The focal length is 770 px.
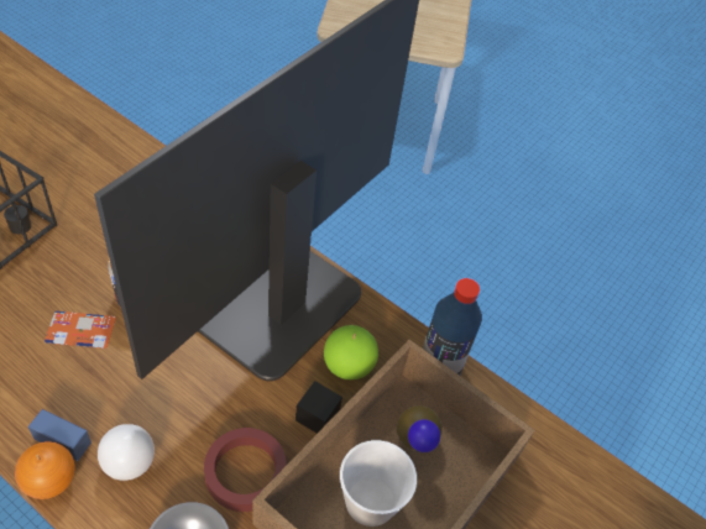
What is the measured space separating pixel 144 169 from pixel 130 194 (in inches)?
1.02

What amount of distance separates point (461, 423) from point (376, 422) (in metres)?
0.117

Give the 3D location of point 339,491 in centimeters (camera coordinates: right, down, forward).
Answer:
(-1.7, 28.6, 96.0)

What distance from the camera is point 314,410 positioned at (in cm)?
98.2

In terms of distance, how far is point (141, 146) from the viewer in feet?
4.318

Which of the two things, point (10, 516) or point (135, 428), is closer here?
point (135, 428)

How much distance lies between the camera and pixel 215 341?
1073 mm

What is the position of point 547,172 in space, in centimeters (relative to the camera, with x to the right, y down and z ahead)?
(67.3, -31.9, 265.8)

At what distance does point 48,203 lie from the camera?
114.6cm

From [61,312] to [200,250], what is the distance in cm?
35.0

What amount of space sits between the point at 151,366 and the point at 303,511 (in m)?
0.257

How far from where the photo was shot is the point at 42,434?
935 mm

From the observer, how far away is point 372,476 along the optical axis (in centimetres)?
96.8

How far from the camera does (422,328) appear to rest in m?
1.134

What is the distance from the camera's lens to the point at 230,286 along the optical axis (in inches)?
37.89

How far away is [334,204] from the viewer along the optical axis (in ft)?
3.577

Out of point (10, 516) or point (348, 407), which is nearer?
point (348, 407)

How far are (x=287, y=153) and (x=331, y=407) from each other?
33.1cm

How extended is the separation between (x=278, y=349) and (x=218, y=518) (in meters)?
0.258

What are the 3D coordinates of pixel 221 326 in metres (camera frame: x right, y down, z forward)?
(-0.186, 0.089, 1.089)
